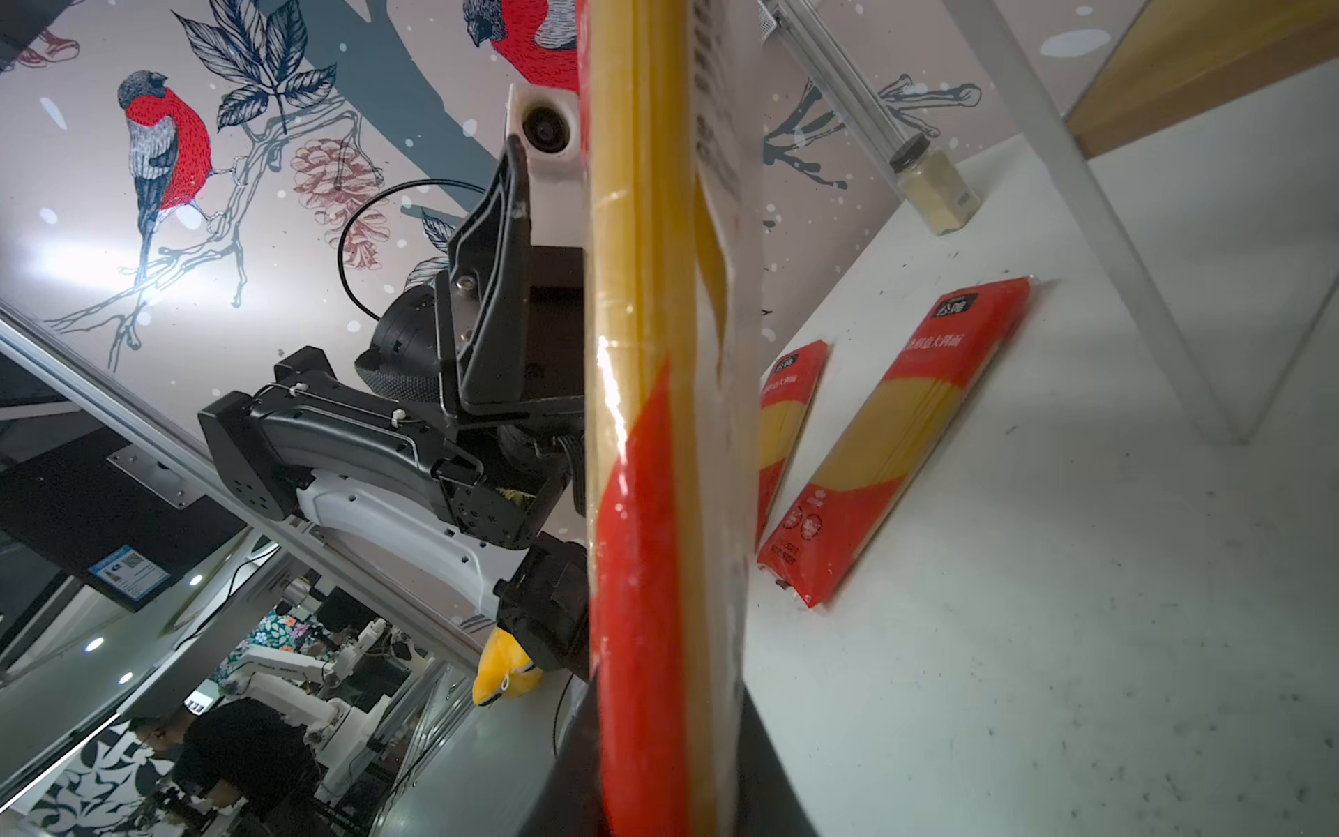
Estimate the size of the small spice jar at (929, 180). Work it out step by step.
Physical span ≈ 11.1 cm
Edge pixels: (902, 145), (964, 225)
Span in the image = √((964 - 902)² + (225 - 145)²) = 101 px
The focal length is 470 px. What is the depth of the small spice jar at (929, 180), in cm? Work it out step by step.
Depth = focal length × physical span / span in the image = 470 × 11.1 / 101 = 51.7 cm
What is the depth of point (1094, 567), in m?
0.223
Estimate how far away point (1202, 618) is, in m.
0.184
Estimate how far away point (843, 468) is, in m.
0.377
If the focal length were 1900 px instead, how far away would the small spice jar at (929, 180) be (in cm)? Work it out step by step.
Depth = focal length × physical span / span in the image = 1900 × 11.1 / 101 = 208.8 cm
